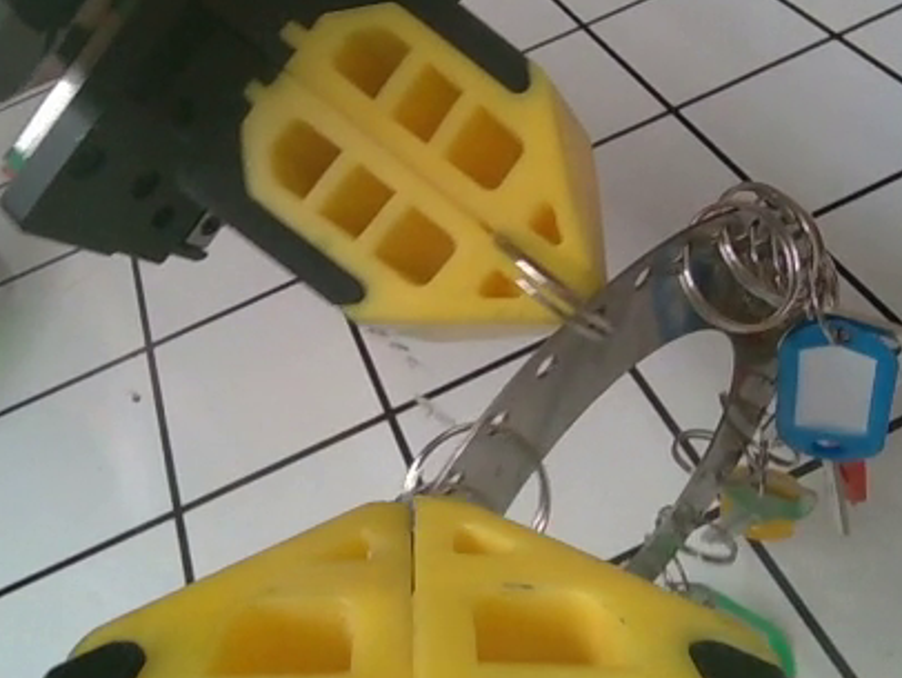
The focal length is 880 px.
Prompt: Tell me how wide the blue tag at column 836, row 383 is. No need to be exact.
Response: Somewhere near 2 cm.

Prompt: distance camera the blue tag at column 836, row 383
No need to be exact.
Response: The camera is 15 cm from the blue tag at column 836, row 383.

